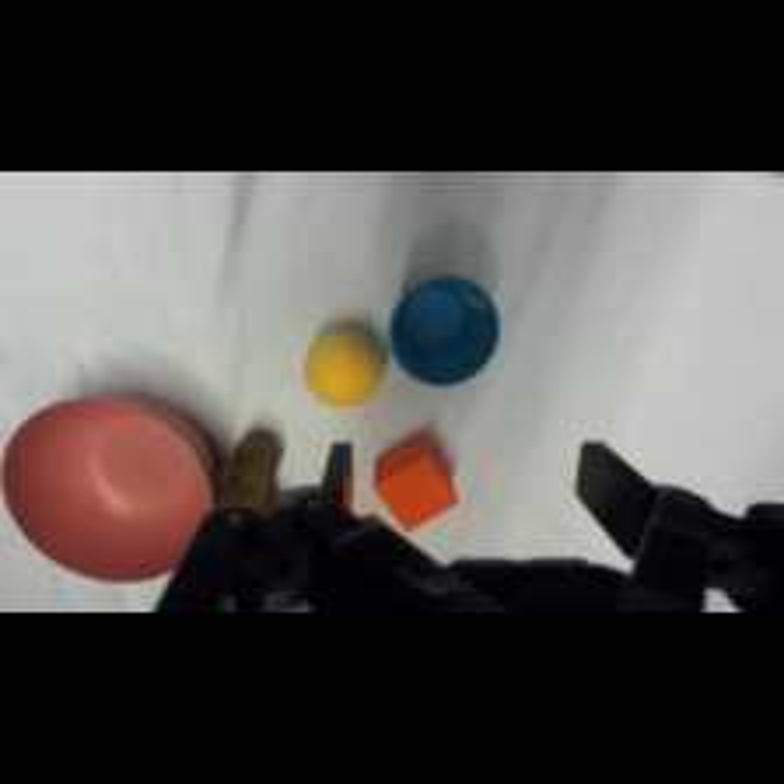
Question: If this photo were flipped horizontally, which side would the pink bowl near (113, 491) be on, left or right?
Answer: right

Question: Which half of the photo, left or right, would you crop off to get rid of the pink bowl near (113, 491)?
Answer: left

